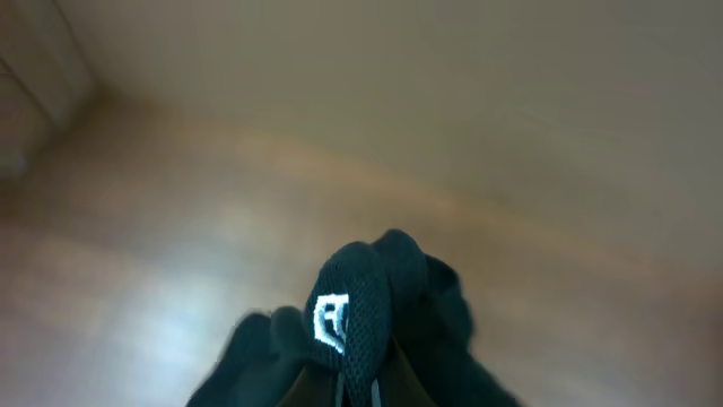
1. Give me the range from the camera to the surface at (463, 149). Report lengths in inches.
21.1 inches.
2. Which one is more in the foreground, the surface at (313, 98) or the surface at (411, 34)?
The surface at (411, 34).
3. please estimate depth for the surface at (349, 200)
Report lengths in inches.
25.0 inches.
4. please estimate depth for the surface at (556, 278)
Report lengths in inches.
24.1 inches.
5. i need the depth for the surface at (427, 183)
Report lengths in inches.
24.7 inches.
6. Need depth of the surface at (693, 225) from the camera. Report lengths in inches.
21.1 inches.
